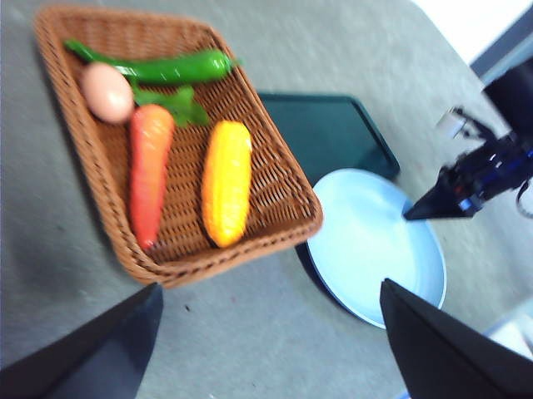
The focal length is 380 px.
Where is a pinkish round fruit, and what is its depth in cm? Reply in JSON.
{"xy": [107, 91], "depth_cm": 34.6}
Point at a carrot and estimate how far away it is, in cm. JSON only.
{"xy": [148, 178], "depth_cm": 32.9}
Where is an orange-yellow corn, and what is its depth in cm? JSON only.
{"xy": [226, 183], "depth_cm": 34.8}
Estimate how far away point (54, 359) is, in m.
0.08
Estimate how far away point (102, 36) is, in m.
0.39
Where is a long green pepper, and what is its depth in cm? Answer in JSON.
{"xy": [158, 67], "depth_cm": 40.2}
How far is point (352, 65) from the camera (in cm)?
70.3
